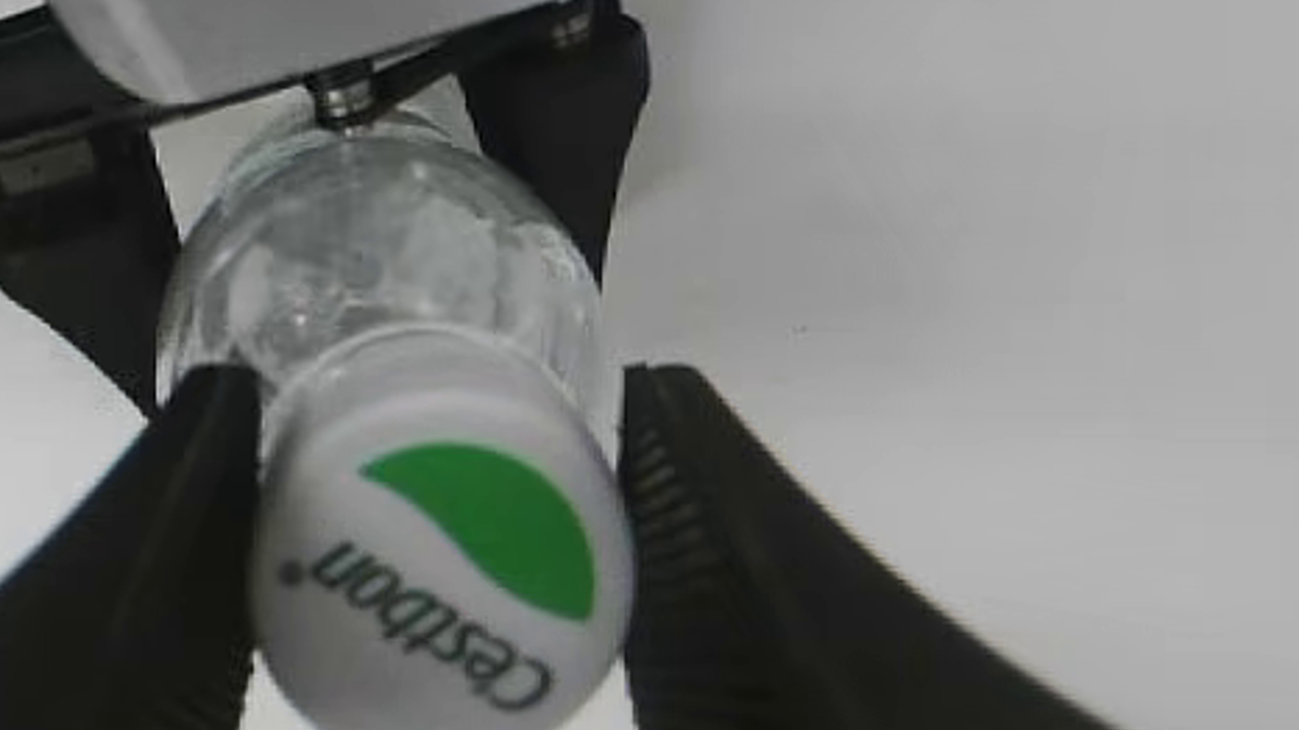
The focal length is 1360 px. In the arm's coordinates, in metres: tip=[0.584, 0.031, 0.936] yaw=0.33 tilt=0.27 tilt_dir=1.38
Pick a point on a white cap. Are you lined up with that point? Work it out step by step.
White cap: at (444, 586)
Spot straight below the gripper: (445, 472)
Error right in the image: about -0.002 m
Error up in the image: about -0.003 m
Image right, in the arm's axes = (cos(yaw), sin(yaw)) = (cos(0.33), sin(0.33)) = (0.946, 0.324)
Image up, in the arm's axes = (-sin(yaw), cos(yaw)) = (-0.324, 0.946)
Move = error right * image right + error up * image up = -0.002 * (0.946, 0.324) + (-0.003) * (-0.324, 0.946) = (-0.001, -0.003) m
New position = tip + move = (0.584, 0.031) + (-0.001, -0.003) = (0.583, 0.028) m
Distance to move = sqrt((-0.001)^2 + (-0.003)^2) = 0.003 m
Lined up (within 0.02 m)? 0.003 < 0.02, so yes
